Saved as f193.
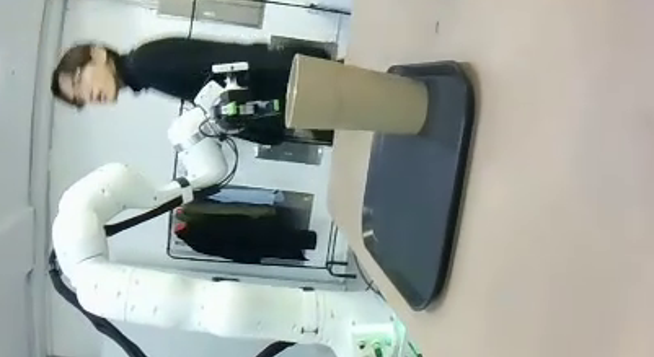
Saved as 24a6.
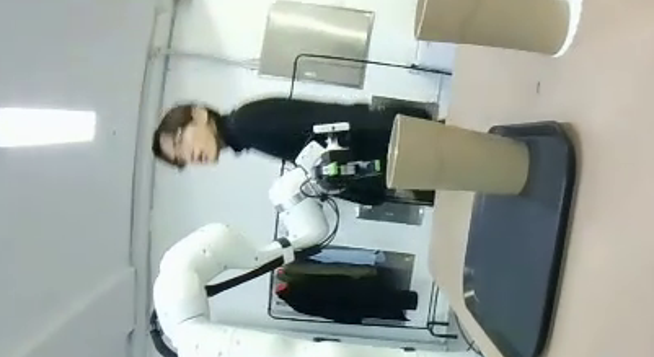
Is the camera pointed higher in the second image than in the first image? Yes
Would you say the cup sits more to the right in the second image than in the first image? Yes
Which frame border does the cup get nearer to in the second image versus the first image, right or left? Right
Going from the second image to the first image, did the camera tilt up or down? Down
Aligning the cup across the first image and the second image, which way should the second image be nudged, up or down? Up
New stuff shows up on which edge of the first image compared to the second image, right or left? Right
